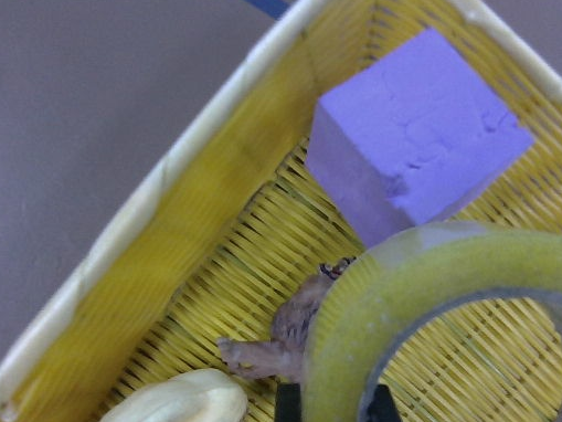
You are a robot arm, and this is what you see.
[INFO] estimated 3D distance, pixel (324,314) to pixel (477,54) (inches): 5
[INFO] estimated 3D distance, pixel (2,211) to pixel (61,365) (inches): 4
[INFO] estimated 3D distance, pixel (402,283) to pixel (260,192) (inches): 5
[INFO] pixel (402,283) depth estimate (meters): 0.13
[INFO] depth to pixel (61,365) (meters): 0.20
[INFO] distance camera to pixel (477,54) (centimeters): 20
